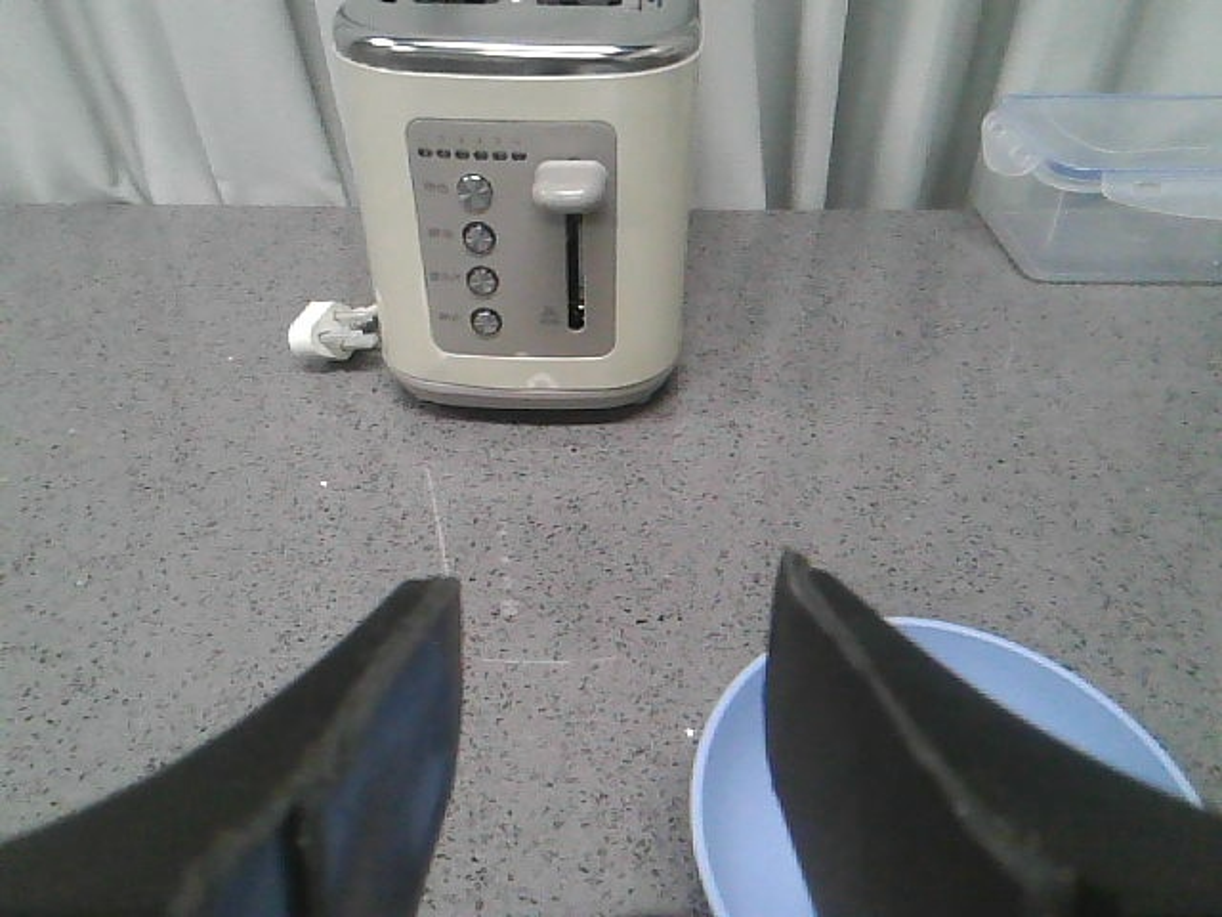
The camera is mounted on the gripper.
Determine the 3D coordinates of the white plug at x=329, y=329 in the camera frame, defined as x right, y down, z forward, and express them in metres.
[-0.149, -0.045, 0.493]
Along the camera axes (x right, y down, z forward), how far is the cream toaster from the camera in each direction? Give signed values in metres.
[-0.036, -0.112, 0.366]
